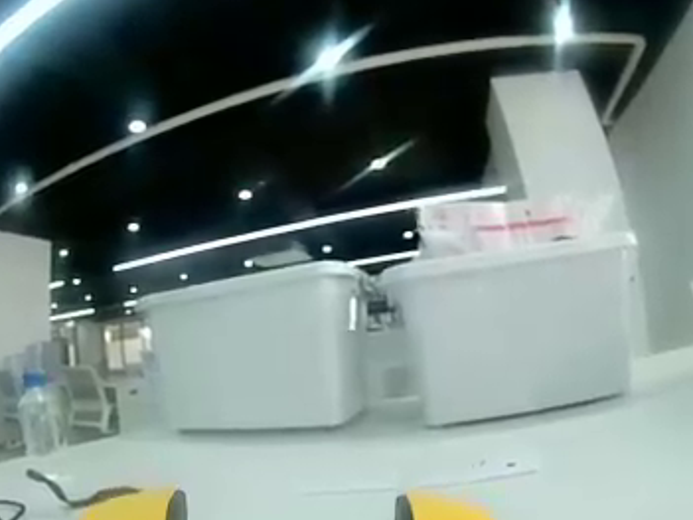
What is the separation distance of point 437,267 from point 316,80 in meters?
2.527

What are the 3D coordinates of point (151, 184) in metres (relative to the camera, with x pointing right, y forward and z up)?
(-2.125, 4.200, 0.863)

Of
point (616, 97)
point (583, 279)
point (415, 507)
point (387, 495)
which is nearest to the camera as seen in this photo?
point (415, 507)

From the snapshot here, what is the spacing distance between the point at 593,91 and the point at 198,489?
3899mm

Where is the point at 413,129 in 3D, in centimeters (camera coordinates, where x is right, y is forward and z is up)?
(65.8, 385.4, 125.2)

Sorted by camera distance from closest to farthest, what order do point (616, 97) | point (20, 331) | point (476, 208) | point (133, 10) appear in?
point (476, 208), point (133, 10), point (616, 97), point (20, 331)

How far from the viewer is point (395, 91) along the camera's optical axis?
3342mm

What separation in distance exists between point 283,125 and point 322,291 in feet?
10.765

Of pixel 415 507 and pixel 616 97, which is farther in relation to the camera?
pixel 616 97

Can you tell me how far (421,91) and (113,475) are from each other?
3514 millimetres

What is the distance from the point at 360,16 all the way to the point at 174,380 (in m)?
2.570

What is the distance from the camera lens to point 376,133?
390.2 centimetres

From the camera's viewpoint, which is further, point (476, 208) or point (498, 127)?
point (498, 127)

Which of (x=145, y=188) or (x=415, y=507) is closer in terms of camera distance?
(x=415, y=507)

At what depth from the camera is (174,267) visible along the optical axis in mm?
4897

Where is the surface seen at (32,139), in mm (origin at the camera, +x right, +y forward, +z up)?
(-2736, 2838, 1153)

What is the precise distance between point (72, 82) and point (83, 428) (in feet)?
9.153

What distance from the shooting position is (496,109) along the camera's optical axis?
9.473 ft

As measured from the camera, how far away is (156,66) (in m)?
2.569

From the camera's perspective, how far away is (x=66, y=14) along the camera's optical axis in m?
1.868

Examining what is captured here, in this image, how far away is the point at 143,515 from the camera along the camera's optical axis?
79mm

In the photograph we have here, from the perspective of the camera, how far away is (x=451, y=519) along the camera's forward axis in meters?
0.083

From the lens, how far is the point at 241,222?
5.045 m
